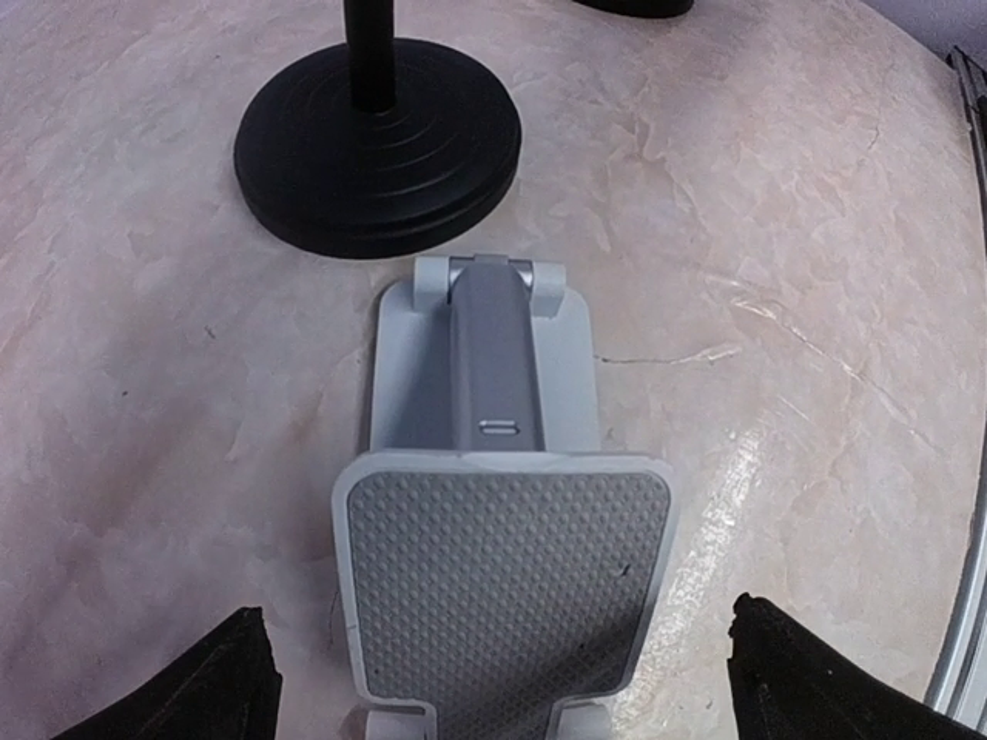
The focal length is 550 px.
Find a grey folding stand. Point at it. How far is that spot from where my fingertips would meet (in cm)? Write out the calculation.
Where the fingertips would meet: at (501, 640), depth: about 9.4 cm
Grey folding stand: at (501, 548), depth: about 9.6 cm
Ahead = object depth - fingertip depth = 9.6 - 9.4 = 0.2 cm
Right of the fingertips: about 0.0 cm
Down from the fingertips: about -1.8 cm
Straight-line distance = sqrt(ahead^2 + right^2 + down^2) = sqrt(0.2^2 + 0.0^2 + (-1.8)^2) = 1.8 cm
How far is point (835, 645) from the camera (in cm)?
14.5
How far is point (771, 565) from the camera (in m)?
0.155
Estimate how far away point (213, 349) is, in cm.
16.2
